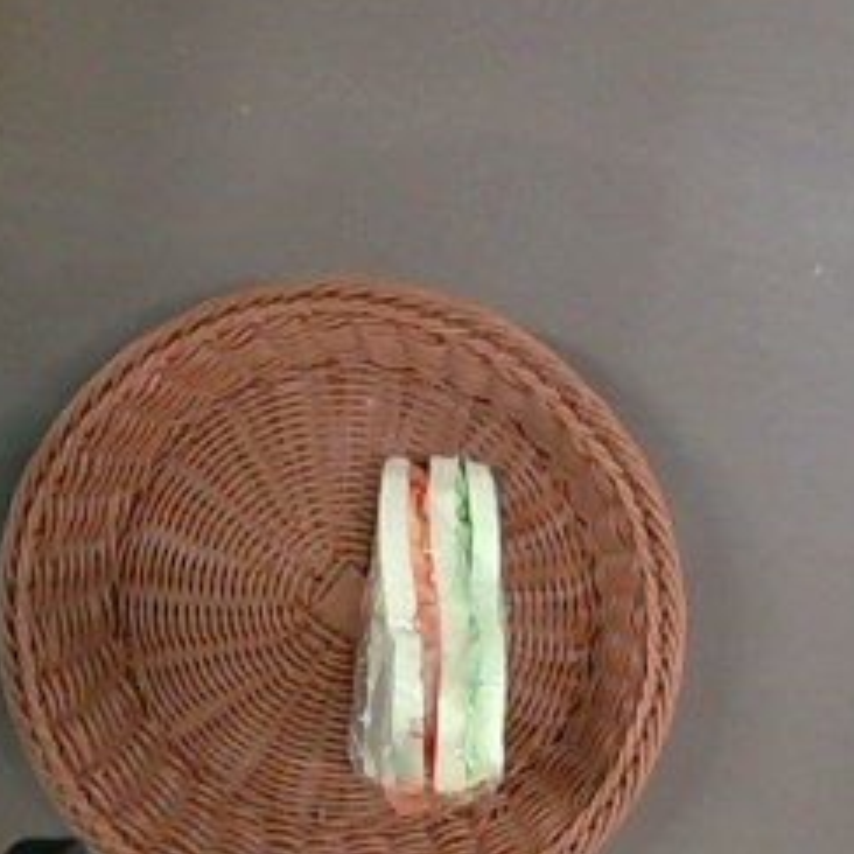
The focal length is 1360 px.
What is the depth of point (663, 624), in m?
0.574
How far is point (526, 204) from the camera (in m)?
0.615
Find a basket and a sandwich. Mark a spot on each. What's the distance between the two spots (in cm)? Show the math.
Basket: at (190, 523), depth ~ 61.2 cm
Sandwich: at (432, 652), depth ~ 53.3 cm
Offset in the image plane ~ 12.7 cm
Depth offset = 61.2 - 53.3 = 7.9 cm
Total distance = sqrt(offset in the image plane**2 + depth offset**2) = sqrt(12.7**2 + 7.9**2) = 15.0 cm
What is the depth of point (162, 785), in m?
0.609
